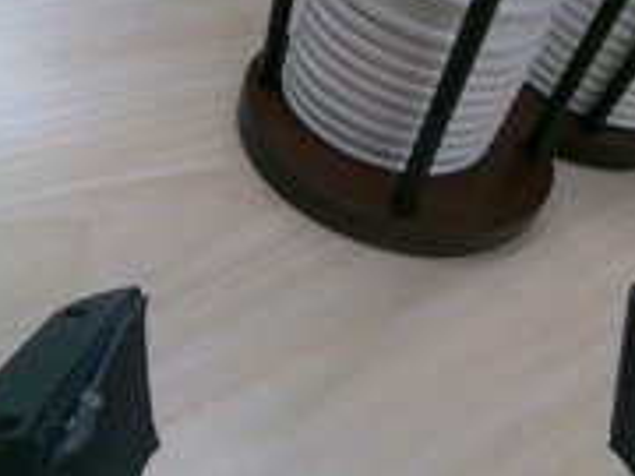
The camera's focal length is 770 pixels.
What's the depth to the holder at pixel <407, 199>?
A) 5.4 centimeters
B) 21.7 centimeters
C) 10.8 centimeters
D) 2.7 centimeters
B
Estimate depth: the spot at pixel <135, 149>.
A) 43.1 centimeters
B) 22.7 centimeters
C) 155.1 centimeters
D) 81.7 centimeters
B
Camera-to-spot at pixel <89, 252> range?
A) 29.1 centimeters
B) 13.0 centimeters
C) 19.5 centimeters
C
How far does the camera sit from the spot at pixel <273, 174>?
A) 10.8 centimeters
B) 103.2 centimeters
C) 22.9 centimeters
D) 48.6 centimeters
C
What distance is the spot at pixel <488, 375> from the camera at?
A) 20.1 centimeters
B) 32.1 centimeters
A
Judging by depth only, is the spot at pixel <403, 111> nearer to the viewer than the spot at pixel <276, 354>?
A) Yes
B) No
B
